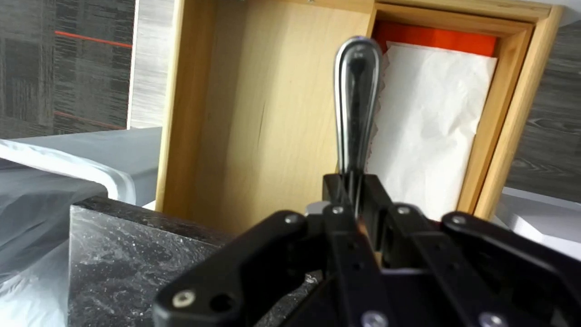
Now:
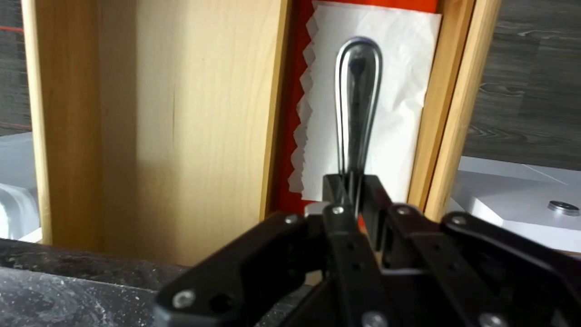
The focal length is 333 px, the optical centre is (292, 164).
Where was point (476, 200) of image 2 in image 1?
[519, 218]
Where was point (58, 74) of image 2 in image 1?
[185, 86]
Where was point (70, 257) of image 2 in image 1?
[184, 224]
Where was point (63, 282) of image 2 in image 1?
[182, 240]
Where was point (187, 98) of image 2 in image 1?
[274, 112]
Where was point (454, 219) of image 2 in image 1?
on the gripper
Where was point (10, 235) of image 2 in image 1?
hidden
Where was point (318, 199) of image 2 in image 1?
hidden
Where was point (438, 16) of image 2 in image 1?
[494, 59]
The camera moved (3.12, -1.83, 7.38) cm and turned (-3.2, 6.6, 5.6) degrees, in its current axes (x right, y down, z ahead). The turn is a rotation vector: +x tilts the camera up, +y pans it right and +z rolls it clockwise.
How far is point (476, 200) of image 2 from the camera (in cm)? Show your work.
Match in image 1: (519, 218)
Lens distortion: small
Corrected for the turn = (519, 218) rotated by (3.2, -6.6, -5.6) degrees = (469, 177)
Parallax in y = 177 - 200 = -23 px
Pixels from centre = 177 - 164 = 13 px
Depth = (focal length * move down - pixels from centre * move ahead) / parallax = (333 * (-1.83) - 13 * 7.38) / (-23) = (-609.39 - 95.94) / (-23) = -705.33 / (-23) = 30.7 cm
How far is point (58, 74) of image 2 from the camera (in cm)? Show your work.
Match in image 1: (185, 86)
Lens distortion: small
Corrected for the turn = (185, 86) rotated by (3.2, -6.6, -5.6) degrees = (130, 75)
Parallax in x = 130 - 58 = 72 px
Pixels from centre = 130 - 292 = -162 px
Depth = (focal length * move right - pixels from centre * move ahead) / parallax = (333 * 3.12 - (-162) * 7.38) / 72 = (1038.96 - (-1195.56)) / 72 = 2234.52 / 72 = 31.0 cm
